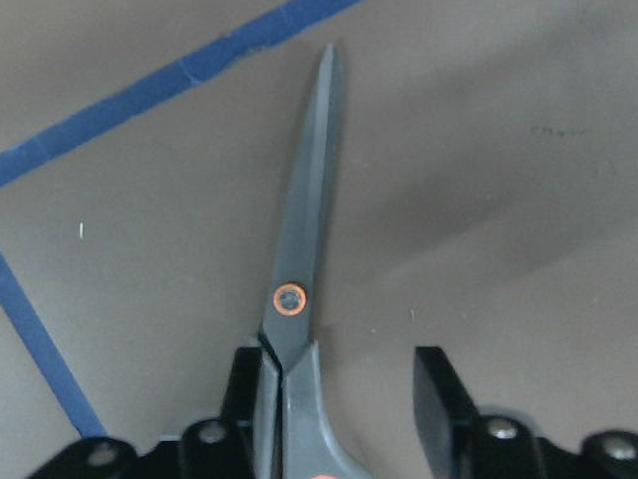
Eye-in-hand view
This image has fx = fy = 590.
<question>Give the depth of pixel (203, 109) relative to the camera. A rough figure will do.</question>
<answer>Around 0.20 m.</answer>
<question>Checking: how far is pixel (385, 101) from my camera right now? A rough figure will do.</question>
<answer>0.20 m or so.</answer>
<question>Estimate how far from the lens pixel (533, 328) is. A rough figure will do.</question>
<answer>0.21 m or so.</answer>
<question>How far does pixel (18, 433) lie from the point of view of this shot? A rough figure will do.</question>
<answer>Its depth is about 0.22 m.</answer>
<question>camera to pixel (3, 442) distance pls
A rough figure will do.</question>
<answer>Its depth is about 0.22 m.</answer>
<question>Quick check: how far is pixel (385, 101) from pixel (18, 433)? A rough figure will do.</question>
<answer>The distance is about 0.19 m.</answer>
